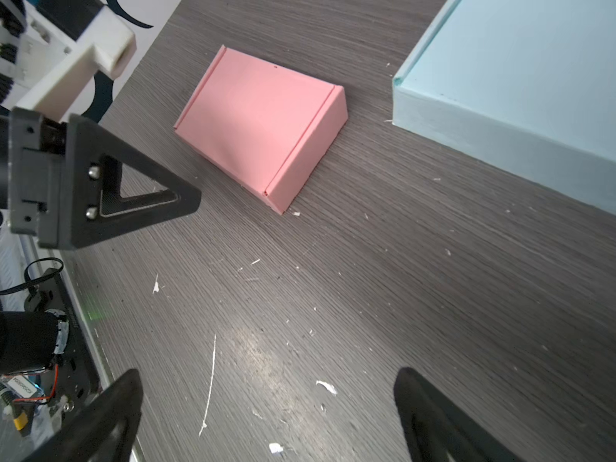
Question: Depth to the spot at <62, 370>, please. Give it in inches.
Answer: Approx. 10.5 in.

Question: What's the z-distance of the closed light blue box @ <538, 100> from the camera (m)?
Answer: Approx. 0.171 m.

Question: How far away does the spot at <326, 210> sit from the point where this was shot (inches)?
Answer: Approx. 9.3 in.

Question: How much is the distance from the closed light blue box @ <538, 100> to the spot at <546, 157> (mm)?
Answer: Approx. 31 mm.

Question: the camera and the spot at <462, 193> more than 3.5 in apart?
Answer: Yep.

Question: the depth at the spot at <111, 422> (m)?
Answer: Approx. 0.066 m.

